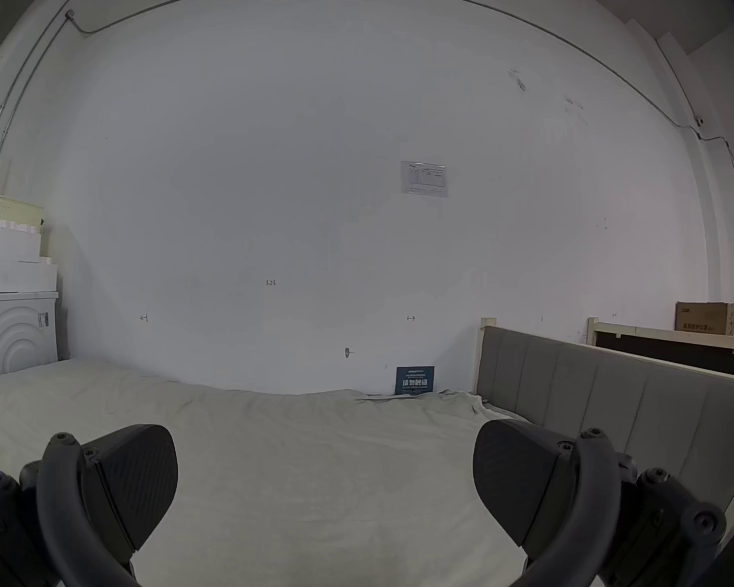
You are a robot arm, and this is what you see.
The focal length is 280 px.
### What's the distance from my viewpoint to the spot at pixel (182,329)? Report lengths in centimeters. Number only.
110.3

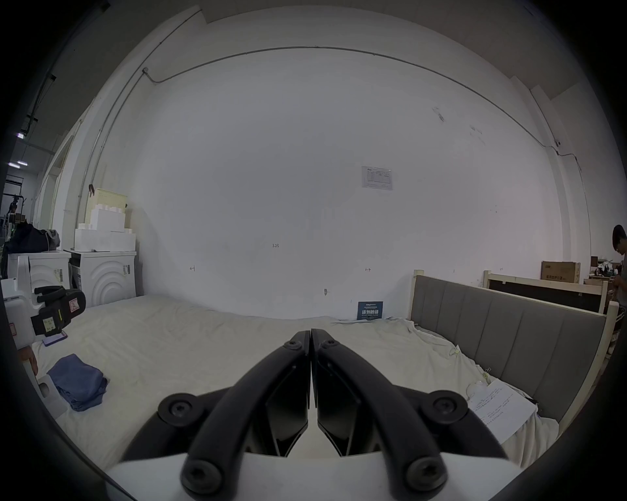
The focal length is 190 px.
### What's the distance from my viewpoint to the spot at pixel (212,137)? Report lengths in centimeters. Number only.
119.9

